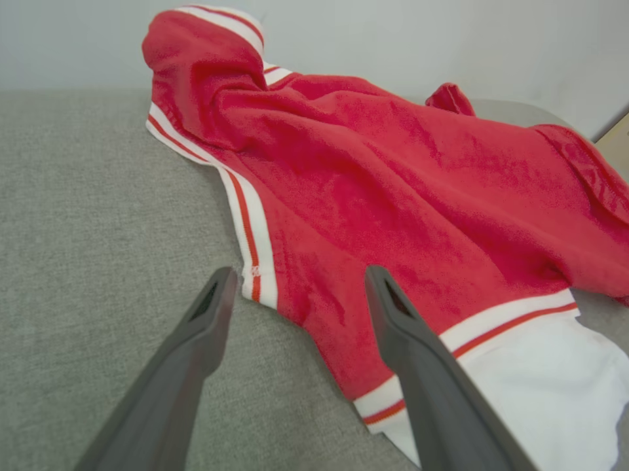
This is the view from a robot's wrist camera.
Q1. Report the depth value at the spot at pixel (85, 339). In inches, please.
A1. 4.4 in.

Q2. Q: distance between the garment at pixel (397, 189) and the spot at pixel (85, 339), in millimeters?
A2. 164 mm.

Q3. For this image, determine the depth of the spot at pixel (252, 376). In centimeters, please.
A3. 12.4 cm.

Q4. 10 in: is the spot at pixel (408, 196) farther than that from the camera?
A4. Nope.

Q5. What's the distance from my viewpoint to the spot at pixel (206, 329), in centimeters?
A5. 7.6 cm.

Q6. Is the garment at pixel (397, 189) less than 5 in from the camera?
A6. Nope.

